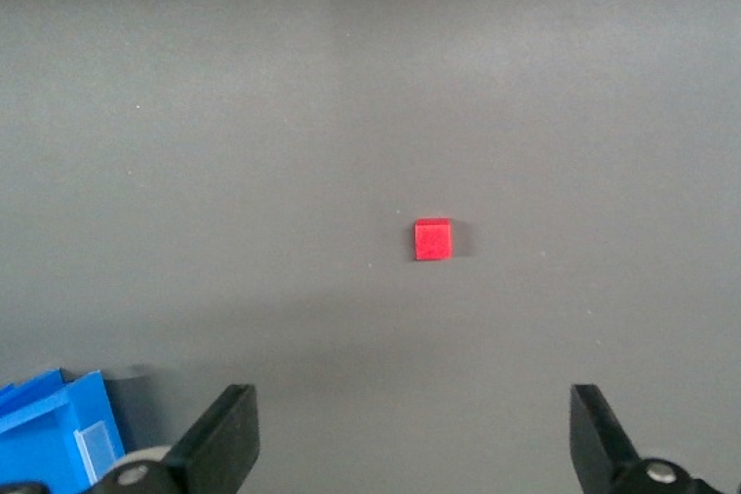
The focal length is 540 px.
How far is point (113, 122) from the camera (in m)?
0.56
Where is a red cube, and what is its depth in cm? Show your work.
Position in the image: (432, 231)
Opposite edges: (433, 218), (433, 260)
Apparent size = 260 − 218 = 42 px
Physical size ≈ 4.3 cm
Distance from the camera = focal length × physical size / apparent size = 540 × 4.3 / 42 = 55.3 cm
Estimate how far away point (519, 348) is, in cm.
60.7
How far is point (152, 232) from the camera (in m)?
0.58
